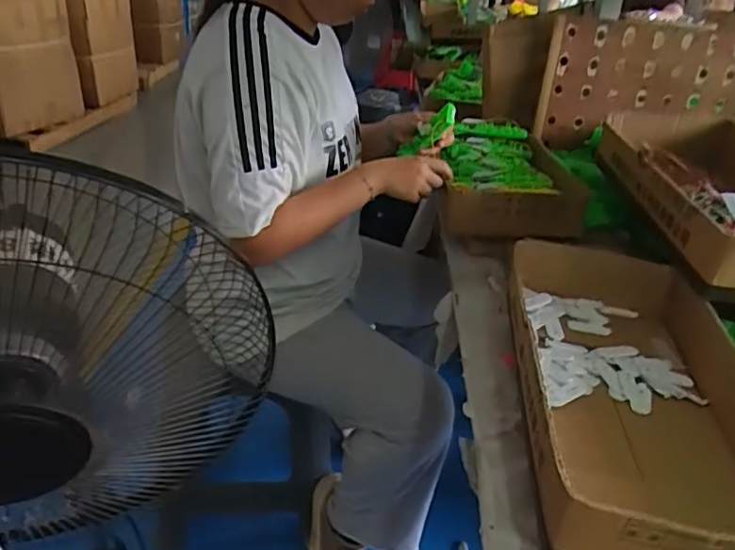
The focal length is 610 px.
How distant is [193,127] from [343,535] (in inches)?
30.80

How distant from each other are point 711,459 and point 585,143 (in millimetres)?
924

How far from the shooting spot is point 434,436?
0.968m

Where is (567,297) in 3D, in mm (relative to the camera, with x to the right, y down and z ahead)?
(267, 30, 813)

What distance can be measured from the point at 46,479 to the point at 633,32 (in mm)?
1354

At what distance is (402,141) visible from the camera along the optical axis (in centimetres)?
112.5

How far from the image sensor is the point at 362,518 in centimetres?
109.9

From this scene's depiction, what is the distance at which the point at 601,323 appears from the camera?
757mm

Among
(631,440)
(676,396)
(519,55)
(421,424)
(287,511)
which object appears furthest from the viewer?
(519,55)

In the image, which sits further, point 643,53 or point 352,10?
point 643,53

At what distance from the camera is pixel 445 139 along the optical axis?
1.003 m

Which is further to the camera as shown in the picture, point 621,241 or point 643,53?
point 643,53

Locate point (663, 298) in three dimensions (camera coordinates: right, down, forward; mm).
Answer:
(383, 30, 788)

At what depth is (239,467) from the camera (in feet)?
4.300

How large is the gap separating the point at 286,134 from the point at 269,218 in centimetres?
11.9

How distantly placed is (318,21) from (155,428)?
0.731m

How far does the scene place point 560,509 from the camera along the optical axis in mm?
431

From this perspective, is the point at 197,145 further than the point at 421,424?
No

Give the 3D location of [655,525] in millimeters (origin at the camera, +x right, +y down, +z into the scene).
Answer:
(196, 170, 414)

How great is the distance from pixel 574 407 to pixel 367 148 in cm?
68.6

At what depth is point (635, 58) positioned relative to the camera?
1.322 meters

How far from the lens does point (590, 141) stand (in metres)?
1.350

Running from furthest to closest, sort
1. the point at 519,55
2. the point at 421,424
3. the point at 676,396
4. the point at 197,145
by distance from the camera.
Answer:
the point at 519,55
the point at 421,424
the point at 197,145
the point at 676,396
